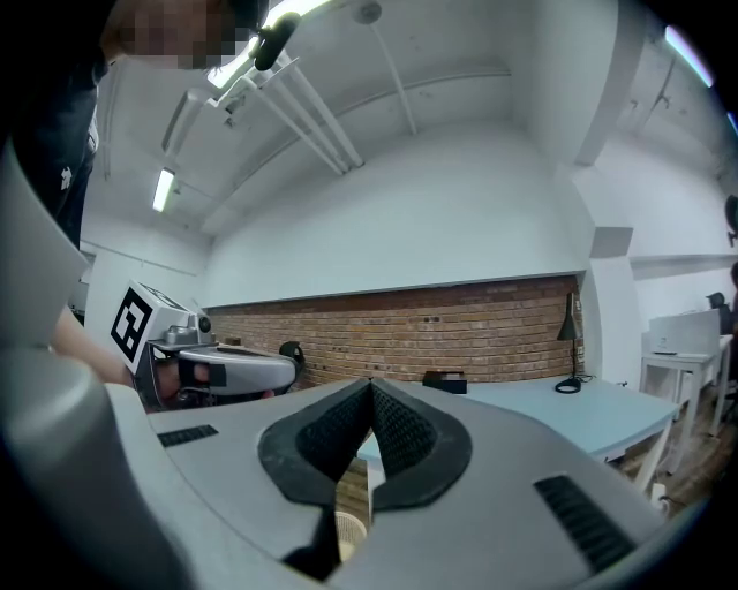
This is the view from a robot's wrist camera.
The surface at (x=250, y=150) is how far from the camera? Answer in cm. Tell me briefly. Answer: From the lens, the surface at (x=250, y=150) is about 161.1 cm away.
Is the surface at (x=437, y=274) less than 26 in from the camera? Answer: no
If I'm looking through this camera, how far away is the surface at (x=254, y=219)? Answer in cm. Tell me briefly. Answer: The surface at (x=254, y=219) sits 238.4 cm from the camera.
